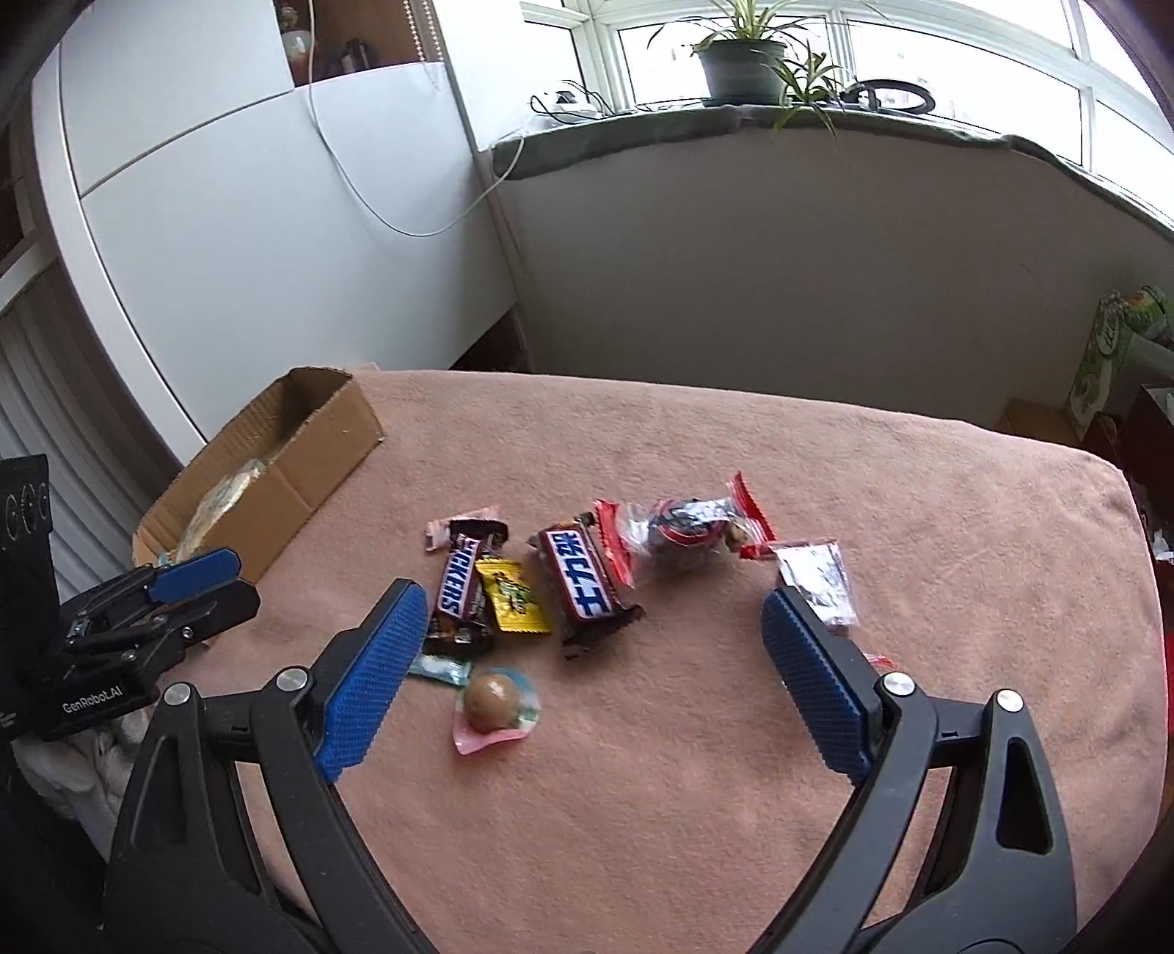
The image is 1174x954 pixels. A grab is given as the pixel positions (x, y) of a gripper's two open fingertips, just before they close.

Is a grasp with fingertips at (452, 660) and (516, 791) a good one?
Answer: Yes

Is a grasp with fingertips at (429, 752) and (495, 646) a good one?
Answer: No

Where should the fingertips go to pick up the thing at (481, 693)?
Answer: [[451, 770], [524, 662]]

